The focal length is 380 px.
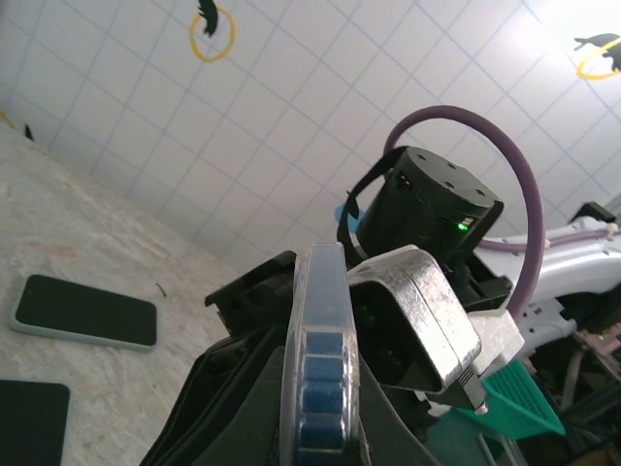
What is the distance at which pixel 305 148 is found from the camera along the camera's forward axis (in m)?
0.668

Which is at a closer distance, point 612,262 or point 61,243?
point 612,262

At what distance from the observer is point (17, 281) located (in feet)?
1.340

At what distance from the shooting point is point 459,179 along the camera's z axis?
0.690 ft

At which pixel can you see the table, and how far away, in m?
(85, 313), 0.419 m

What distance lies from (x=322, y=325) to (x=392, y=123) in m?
0.631

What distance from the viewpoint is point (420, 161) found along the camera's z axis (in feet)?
0.665

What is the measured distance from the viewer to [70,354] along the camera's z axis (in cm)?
38.7

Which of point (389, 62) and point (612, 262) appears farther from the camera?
point (389, 62)

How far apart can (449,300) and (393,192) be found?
9.4cm

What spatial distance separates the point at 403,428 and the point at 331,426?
0.012 metres

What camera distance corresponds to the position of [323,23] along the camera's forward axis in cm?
58.2

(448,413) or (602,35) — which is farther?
(448,413)

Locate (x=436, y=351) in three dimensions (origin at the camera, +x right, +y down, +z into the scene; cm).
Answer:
(3.8, 3.5, 11.4)

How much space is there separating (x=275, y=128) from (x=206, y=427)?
0.581 m

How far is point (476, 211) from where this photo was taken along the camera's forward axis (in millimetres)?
190

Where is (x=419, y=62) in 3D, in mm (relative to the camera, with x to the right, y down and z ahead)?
(177, -276, 607)

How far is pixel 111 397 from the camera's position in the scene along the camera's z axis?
15.00 inches
